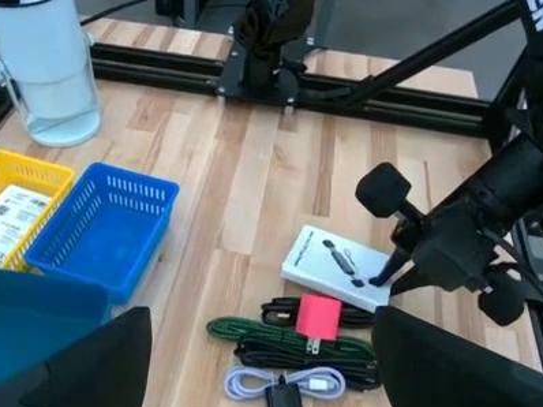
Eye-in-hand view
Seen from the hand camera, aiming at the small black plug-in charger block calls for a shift down.
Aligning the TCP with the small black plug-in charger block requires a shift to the right.
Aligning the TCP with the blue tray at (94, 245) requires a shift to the left.
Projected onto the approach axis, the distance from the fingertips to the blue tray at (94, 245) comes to 15 inches.
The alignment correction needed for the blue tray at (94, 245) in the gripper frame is 7 inches to the left and 5 inches down.
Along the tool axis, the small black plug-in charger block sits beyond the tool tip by 9 inches.
